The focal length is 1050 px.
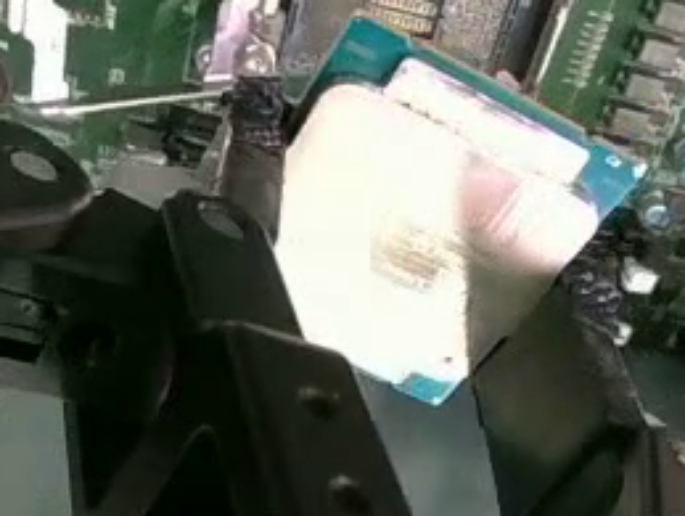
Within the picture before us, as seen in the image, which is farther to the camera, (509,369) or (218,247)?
(509,369)

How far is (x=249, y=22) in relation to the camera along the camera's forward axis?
28.1 cm

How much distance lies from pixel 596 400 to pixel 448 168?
35mm

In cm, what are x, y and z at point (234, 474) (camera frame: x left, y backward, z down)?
(0.8, -8.0, 1.7)

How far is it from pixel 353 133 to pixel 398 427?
165 millimetres

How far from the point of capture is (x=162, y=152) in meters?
0.29

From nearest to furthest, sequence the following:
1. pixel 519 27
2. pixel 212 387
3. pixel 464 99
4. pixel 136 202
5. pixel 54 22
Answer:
pixel 212 387 → pixel 136 202 → pixel 464 99 → pixel 54 22 → pixel 519 27

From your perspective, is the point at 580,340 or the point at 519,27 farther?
the point at 519,27

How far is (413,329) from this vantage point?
155mm

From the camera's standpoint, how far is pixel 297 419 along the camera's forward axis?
82mm

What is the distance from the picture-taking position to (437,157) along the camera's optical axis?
138 millimetres

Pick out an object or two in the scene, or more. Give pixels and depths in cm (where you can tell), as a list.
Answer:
- thin wire locking lever (125, 104)
- cpu (432, 220): 14.4 cm

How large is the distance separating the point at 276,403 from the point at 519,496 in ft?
0.20

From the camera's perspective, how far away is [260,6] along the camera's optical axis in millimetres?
278

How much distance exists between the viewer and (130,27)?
288 millimetres

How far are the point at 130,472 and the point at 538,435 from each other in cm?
6.1

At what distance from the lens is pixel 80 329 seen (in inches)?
4.11

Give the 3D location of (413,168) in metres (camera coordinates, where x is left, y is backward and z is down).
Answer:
(-0.009, -0.139, -0.012)
